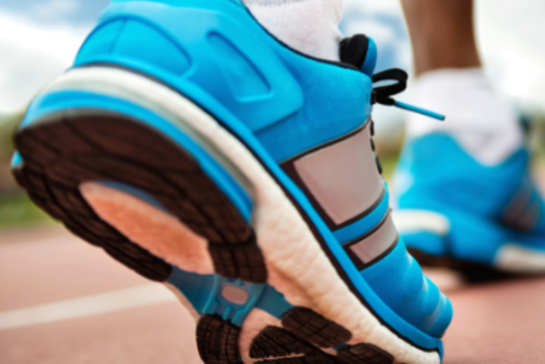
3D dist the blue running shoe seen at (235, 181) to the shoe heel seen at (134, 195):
4.2 cm
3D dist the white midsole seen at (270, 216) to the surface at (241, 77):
6.2 cm
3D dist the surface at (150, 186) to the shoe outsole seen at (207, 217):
2.6 cm
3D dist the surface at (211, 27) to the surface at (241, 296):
11.9 cm
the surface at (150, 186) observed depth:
46.5 cm
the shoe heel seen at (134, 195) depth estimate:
47.1 cm
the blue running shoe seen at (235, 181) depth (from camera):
47.1 cm
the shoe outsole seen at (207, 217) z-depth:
46.9 cm
